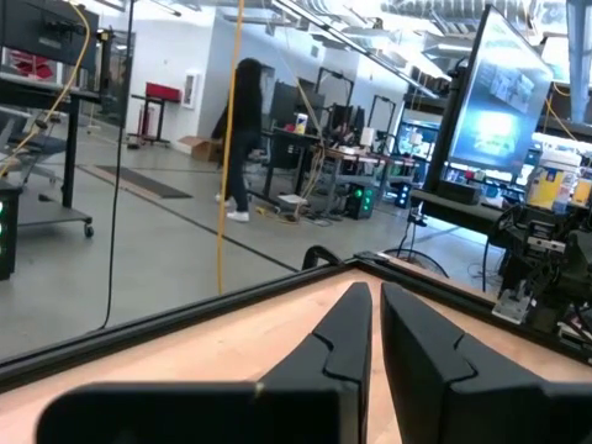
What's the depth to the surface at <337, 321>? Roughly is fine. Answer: Around 8 cm.
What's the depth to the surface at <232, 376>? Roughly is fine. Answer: Around 43 cm.
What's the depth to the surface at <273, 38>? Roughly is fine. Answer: Around 557 cm.
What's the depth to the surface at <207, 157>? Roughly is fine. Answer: Around 639 cm.
